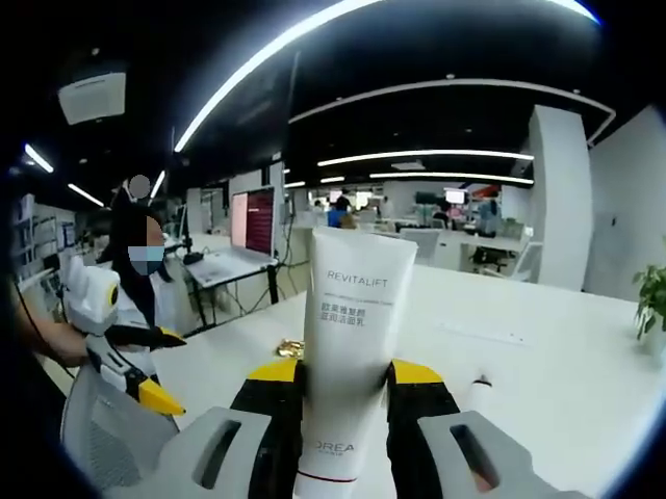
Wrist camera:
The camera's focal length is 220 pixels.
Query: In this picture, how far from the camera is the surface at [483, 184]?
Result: 475.2 centimeters.
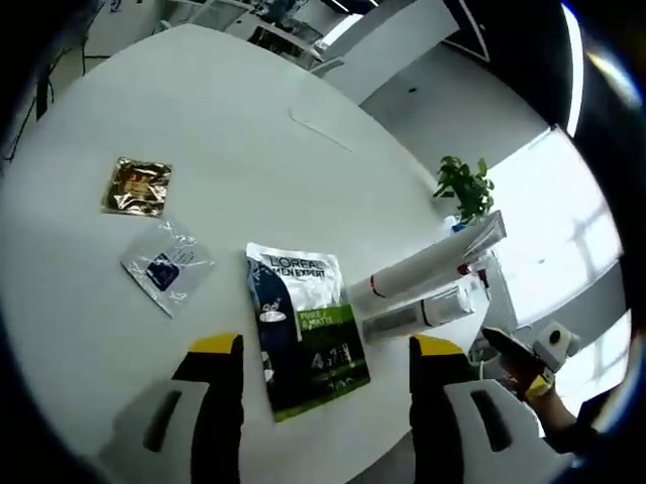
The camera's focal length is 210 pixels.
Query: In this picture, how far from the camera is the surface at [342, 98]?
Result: 80.5 centimeters.
